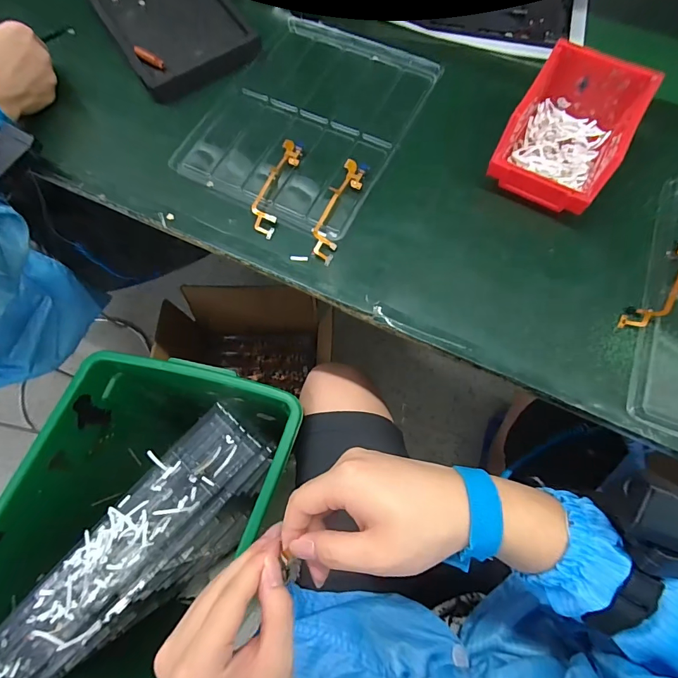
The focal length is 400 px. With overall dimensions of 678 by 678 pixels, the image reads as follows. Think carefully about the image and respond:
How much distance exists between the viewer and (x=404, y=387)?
1.122 m

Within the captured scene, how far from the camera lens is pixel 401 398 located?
1126 millimetres

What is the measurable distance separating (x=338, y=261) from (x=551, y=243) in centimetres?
22.1

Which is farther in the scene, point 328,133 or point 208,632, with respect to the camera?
point 328,133

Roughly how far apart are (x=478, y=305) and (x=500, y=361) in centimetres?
5.8

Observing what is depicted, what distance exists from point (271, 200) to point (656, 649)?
47.5 centimetres

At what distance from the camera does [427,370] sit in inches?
43.07

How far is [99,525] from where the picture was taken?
49.8 centimetres

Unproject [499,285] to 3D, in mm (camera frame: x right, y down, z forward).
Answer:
(161, -53, 400)

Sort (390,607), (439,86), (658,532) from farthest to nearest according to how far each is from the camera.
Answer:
(439,86) > (390,607) > (658,532)

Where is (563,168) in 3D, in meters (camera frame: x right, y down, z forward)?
(0.246, -0.188, 0.439)

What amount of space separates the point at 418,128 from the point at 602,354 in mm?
320

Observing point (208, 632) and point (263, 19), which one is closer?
point (208, 632)

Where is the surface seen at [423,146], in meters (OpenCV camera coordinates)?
(0.098, -0.222, 0.460)

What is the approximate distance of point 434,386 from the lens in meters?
1.088

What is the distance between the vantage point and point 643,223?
0.424 meters

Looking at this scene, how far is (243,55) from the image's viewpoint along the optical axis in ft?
1.676

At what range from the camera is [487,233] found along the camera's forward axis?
42.2 centimetres

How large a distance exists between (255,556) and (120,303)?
3.889 ft

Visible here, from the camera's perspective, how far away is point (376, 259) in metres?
0.416

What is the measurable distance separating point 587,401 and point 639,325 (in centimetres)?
9.2

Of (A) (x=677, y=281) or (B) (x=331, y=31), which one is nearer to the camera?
(A) (x=677, y=281)

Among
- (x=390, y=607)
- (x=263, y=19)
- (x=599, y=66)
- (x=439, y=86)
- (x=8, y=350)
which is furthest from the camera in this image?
(x=8, y=350)
